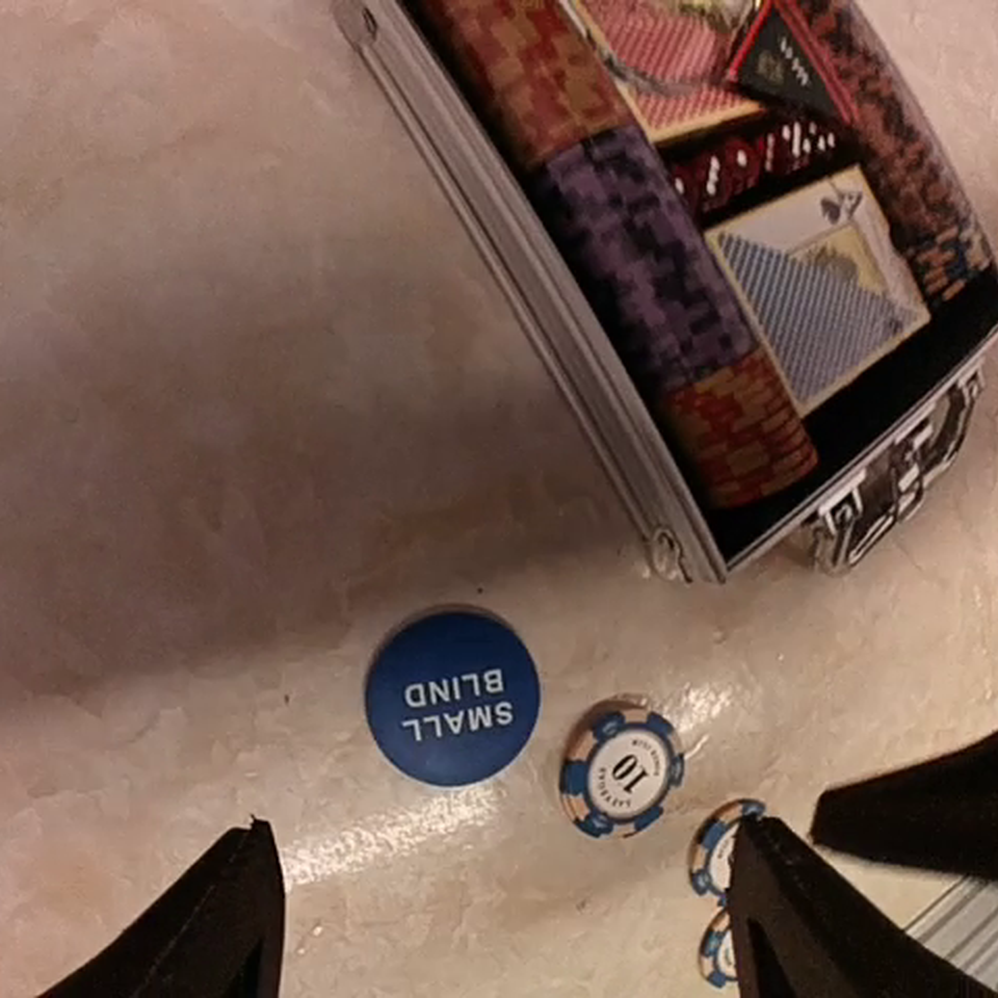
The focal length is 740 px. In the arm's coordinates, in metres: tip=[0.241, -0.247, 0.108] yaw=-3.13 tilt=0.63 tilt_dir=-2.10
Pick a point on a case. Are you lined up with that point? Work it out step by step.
Case: pixel (888, 435)
Going straight down, the gripper lands at: (371, 722)
Offset right in the picture ≈ 0.158 m
Offset up in the picture ≈ 0.077 m
Picture right, in the arm's axes = (cos(yaw), sin(yaw)) = (cos(-3.13), sin(-3.13)) = (-1.000, -0.012)
Picture up, in the arm's axes = (-sin(yaw), cos(yaw)) = (0.012, -1.000)
Move = offset right × picture right + offset up × picture up = 0.158 × (-1.000, -0.012) + 0.077 × (0.012, -1.000) = (-0.157, -0.079) m
Goal = tip + move = (0.241, -0.247) + (-0.157, -0.079) = (0.084, -0.326) m
Length of the move = √((-0.157)² + (-0.079)²) = 0.176 m
Lined up (within 0.02 m)? 0.176 ≥ 0.02, so no
